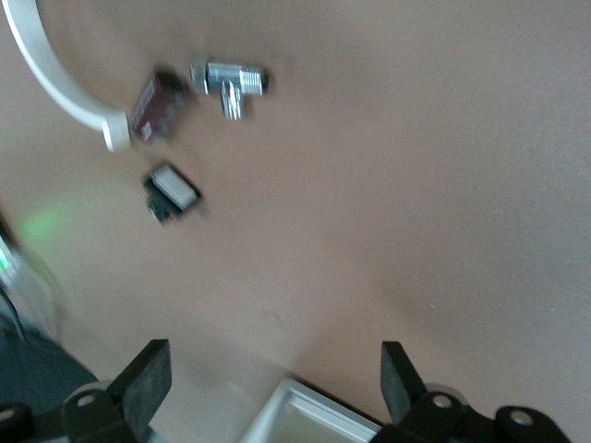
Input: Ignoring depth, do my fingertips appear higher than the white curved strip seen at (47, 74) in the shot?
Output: no
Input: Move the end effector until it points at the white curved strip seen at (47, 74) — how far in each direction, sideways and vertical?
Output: 22.0 centimetres to the left / 18.6 centimetres up
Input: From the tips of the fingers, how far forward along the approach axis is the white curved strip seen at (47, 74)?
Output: 17.7 centimetres
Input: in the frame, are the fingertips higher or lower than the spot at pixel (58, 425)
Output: higher
